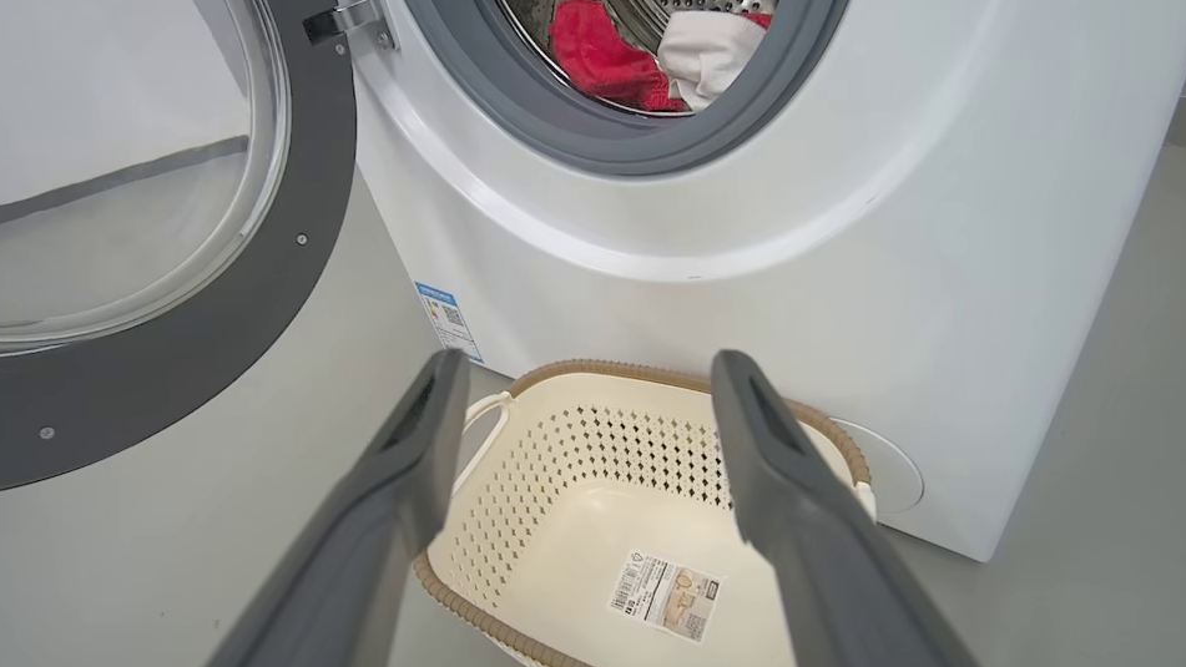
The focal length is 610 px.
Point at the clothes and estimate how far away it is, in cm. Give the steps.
Pixel: (609, 57)
Edge pixels: (584, 91), (632, 45)
Size in the image = √((632 − 584)² + (91 − 45)²) = 66 px
Real size ≈ 5.1 cm
Distance from the camera = focal length × real size ÷ size in the image = 610 × 5.1 ÷ 66 = 47.1 cm
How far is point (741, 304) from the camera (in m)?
0.42
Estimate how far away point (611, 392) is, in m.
0.52
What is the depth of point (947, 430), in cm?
38.0
